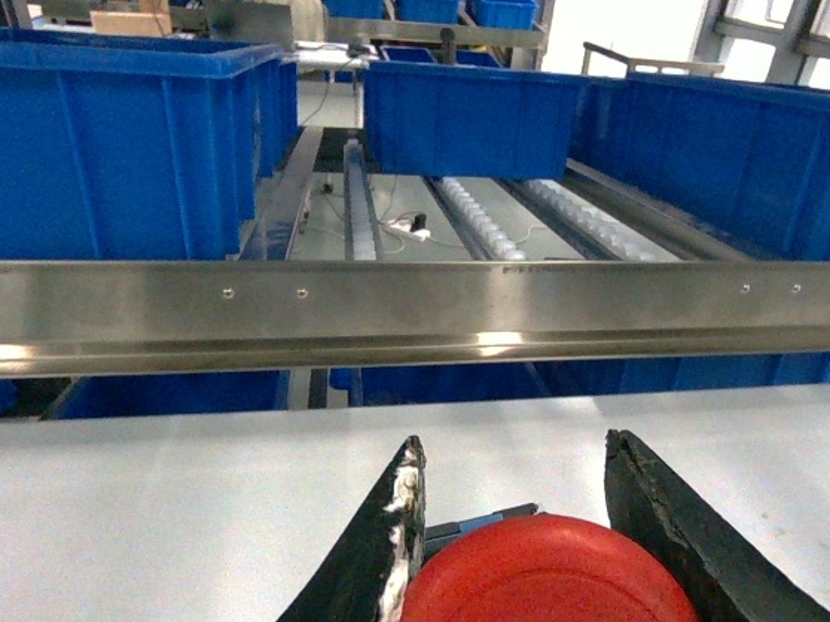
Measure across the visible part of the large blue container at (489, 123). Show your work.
Physical span ≈ 32.5 cm
Edges: (366, 115), (569, 129)
Span in pixels = √((569 - 366)² + (129 - 115)²) = 203 px
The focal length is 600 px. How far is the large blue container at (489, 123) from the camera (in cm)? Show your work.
Distance = focal length × physical span / span in pixels = 600 × 32.5 / 203 = 96.1 cm
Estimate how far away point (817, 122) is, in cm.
58.1
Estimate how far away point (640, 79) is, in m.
0.907
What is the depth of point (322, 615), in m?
0.062
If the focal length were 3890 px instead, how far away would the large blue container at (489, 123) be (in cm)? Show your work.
Distance = focal length × physical span / span in pixels = 3890 × 32.5 / 203 = 622.8 cm
